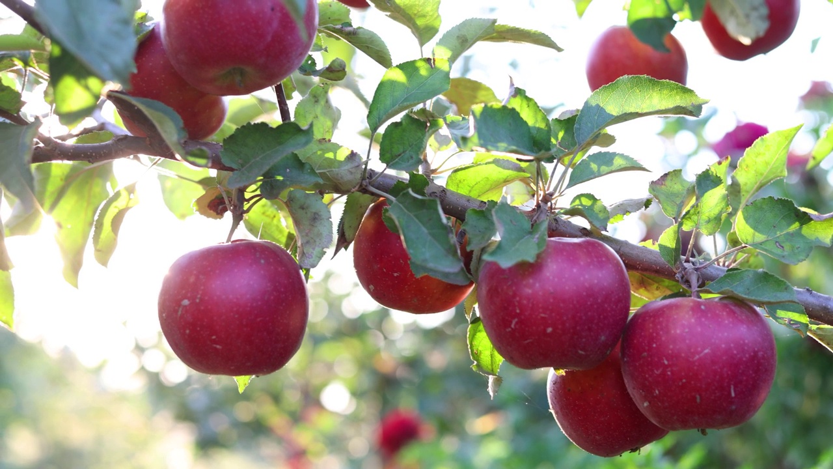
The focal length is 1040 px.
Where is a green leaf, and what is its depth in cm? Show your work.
Location: (633, 103)
Edge pixels: (578, 115), (707, 100)
Size in the image = sqrt((707 - 578)^2 + (115 - 100)^2) = 130 px
Actual size: about 6.5 cm
Depth = focal length * actual size / size in the image = 1040 * 6.5 / 130 = 52.0 cm
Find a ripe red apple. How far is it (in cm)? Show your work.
Location: (556, 305)
Edge pixels: (484, 323), (629, 288)
Size in the image = sqrt((629 - 484)^2 + (323 - 288)^2) = 149 px
Actual size: about 7.5 cm
Depth = focal length * actual size / size in the image = 1040 * 7.5 / 149 = 52.3 cm
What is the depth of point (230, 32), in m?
0.511
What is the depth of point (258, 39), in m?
0.515
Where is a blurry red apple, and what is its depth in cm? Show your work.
Location: (698, 361)
Edge pixels: (623, 359), (775, 363)
Size in the image = sqrt((775 - 623)^2 + (363 - 359)^2) = 152 px
Actual size: about 7.7 cm
Depth = focal length * actual size / size in the image = 1040 * 7.7 / 152 = 52.7 cm
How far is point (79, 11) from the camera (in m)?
0.393
